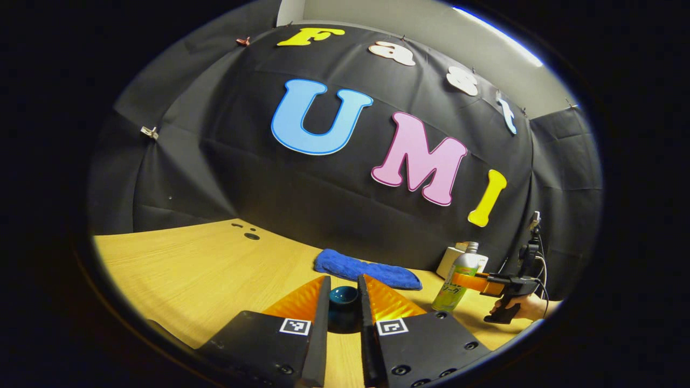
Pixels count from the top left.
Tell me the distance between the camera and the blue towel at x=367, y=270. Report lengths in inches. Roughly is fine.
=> The depth at the blue towel at x=367, y=270 is 18 inches.
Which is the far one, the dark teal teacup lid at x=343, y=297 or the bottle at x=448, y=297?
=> Between the dark teal teacup lid at x=343, y=297 and the bottle at x=448, y=297, the more distant from the lens is the bottle.
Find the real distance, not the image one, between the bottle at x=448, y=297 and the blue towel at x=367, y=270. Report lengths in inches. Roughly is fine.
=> The distance of the bottle at x=448, y=297 from the blue towel at x=367, y=270 is about 10 inches.
